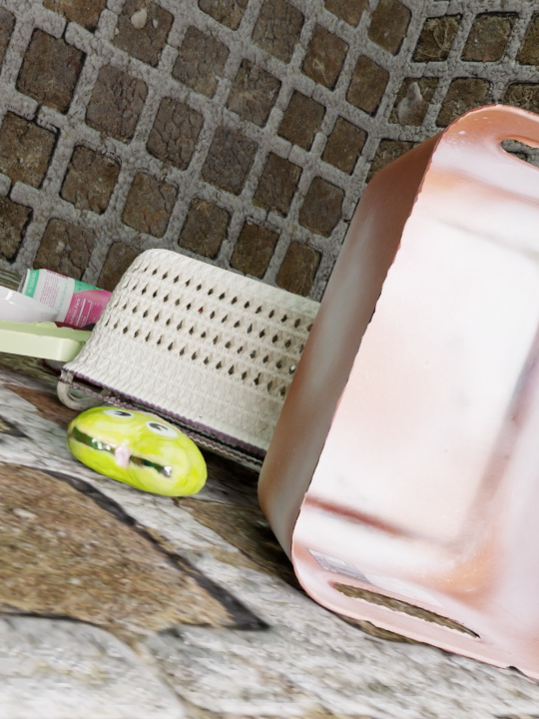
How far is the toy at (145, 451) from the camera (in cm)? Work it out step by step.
Edges: (70, 422), (207, 476)
Real span: about 9.3 cm
Span in pixels = sqrt((207 - 70)^2 + (476 - 422)^2) = 147 px
Focal length: about 920 px
Distance from the camera = focal length * real span / span in pixels = 920 * 9.3 / 147 = 58.2 cm
